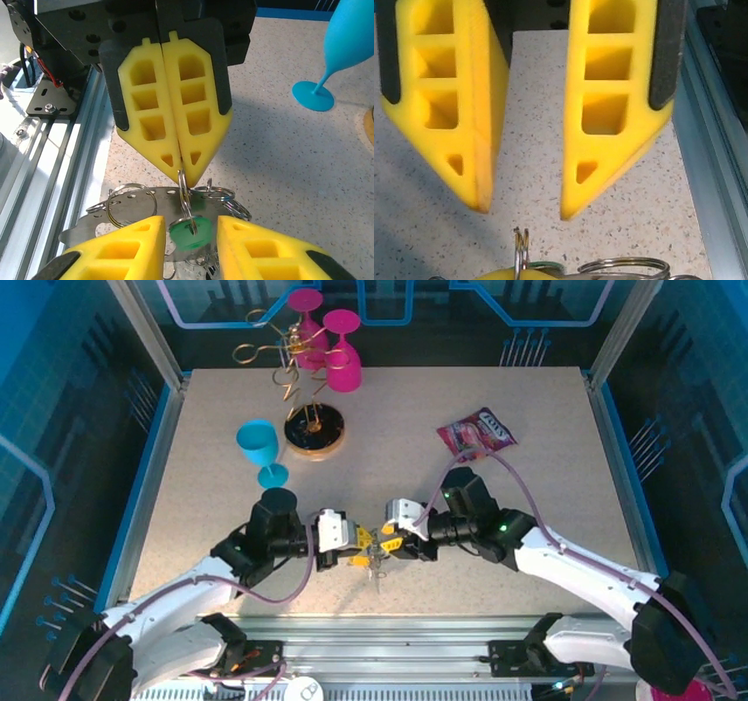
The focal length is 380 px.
In this picture, how far from the camera is point (643, 116)?
A: 0.092 m
B: 0.010 m
C: 0.043 m
D: 0.021 m
A
In this picture, how far from the camera is point (703, 220)?
A: 0.297 m
B: 0.199 m
C: 0.089 m
D: 0.133 m
A
In this picture, how far from the camera is point (684, 155)?
A: 0.561 m
B: 0.347 m
C: 0.908 m
B
In this picture, how far from the camera is point (613, 2)?
A: 0.161 m
B: 0.093 m
B
In this picture, how far from the camera is point (636, 178)?
A: 0.321 m
B: 0.612 m
A
In this picture, how far from the camera is point (502, 148)?
A: 0.366 m
B: 0.774 m
A
depth from camera for point (587, 187)
A: 0.022 m
B: 0.045 m
C: 0.094 m
C
Estimate how far point (703, 220) lies from point (643, 116) in the physical scene.
A: 0.232 m
B: 0.145 m
A
